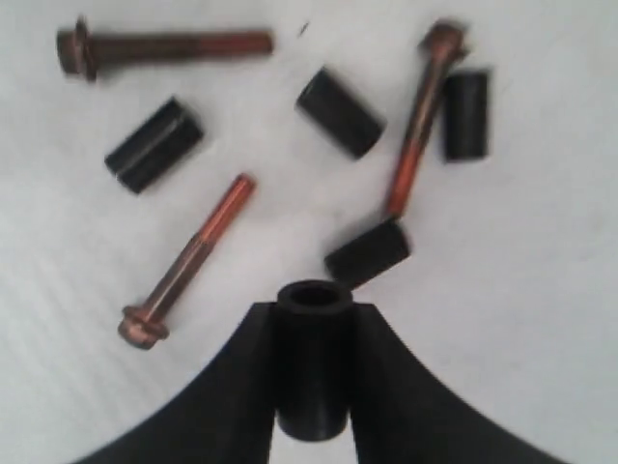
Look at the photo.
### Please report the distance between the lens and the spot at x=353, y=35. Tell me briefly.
6 inches or so.

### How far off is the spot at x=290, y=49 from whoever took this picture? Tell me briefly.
That's 6 inches.

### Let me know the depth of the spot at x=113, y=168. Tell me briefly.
It's about 6 inches away.

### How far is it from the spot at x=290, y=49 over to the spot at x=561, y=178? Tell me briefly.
Around 4 inches, point to point.

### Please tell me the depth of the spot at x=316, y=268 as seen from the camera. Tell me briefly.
Estimated at 7 inches.

